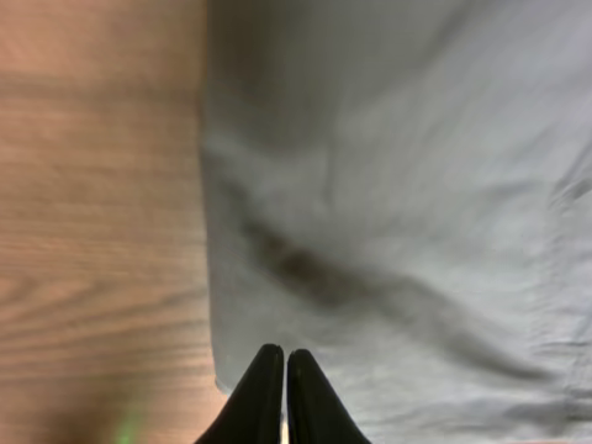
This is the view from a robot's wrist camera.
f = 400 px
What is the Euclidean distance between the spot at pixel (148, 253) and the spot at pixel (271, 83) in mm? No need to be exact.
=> 91 millimetres
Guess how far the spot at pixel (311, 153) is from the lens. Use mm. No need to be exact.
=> 148 millimetres
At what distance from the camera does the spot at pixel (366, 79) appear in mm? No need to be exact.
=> 134 millimetres
